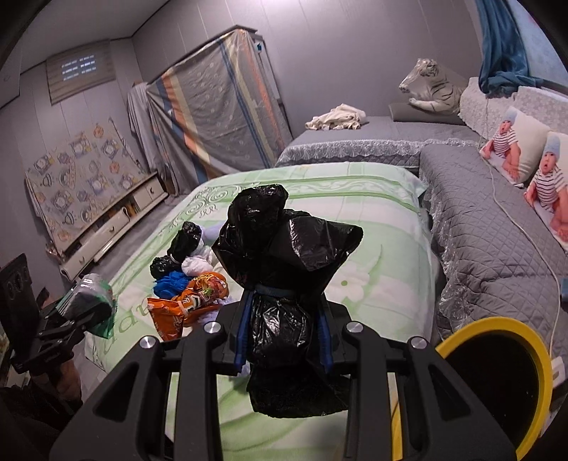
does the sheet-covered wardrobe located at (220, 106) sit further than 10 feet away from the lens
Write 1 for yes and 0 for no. 0
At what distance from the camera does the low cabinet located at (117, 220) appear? 7.2 feet.
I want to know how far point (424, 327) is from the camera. 0.8 feet.
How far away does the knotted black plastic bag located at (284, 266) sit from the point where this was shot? 0.3 feet.
